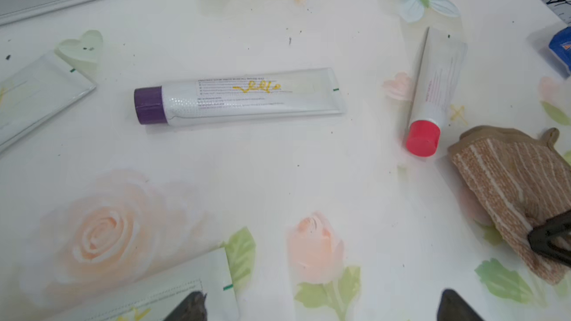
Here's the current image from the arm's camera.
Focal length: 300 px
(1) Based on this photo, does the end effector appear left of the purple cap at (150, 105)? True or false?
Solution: False
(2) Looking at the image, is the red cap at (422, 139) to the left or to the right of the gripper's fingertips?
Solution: Right
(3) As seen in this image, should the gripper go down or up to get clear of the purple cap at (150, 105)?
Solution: Down
